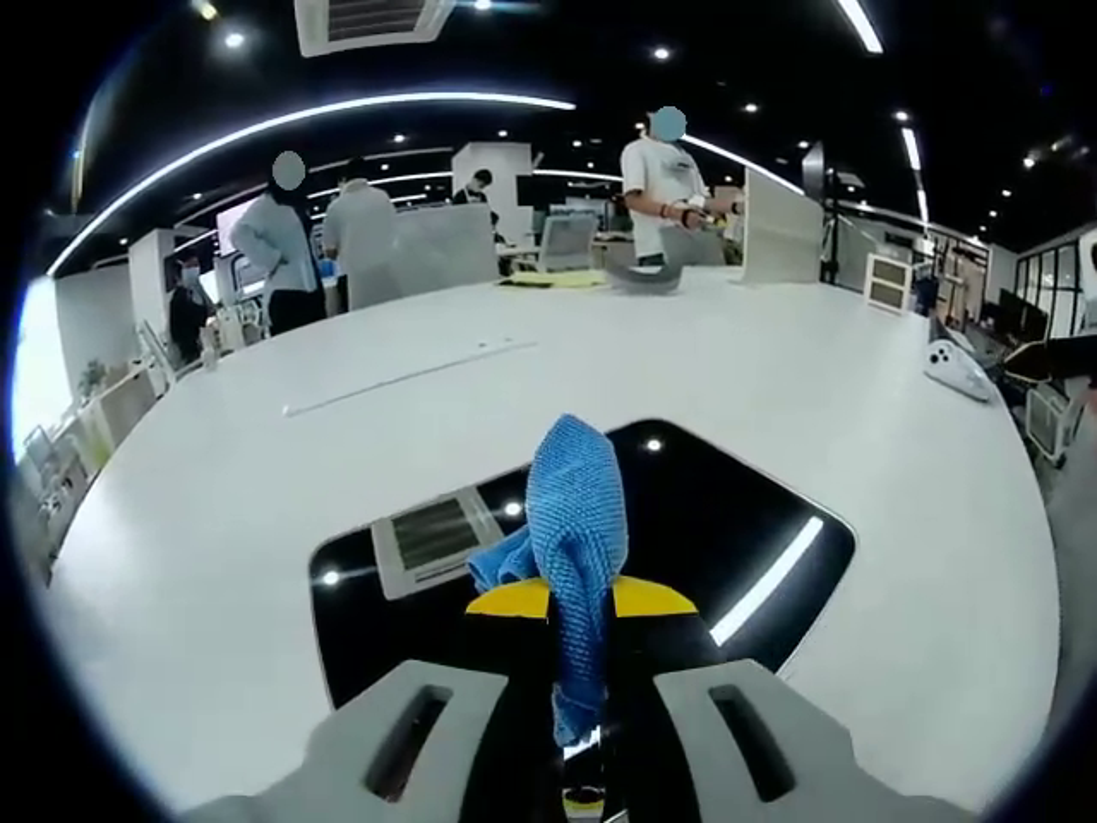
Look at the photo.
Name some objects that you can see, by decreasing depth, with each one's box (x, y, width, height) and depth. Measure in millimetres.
- black computer monitor: [516, 175, 50, 36]; 3519 mm
- gray office chair: [537, 214, 61, 59]; 2456 mm
- black computer monitor: [802, 142, 24, 62]; 1195 mm
- yellow cloth: [509, 269, 96, 19]; 894 mm
- black glossy tablet: [305, 420, 550, 286]; 133 mm

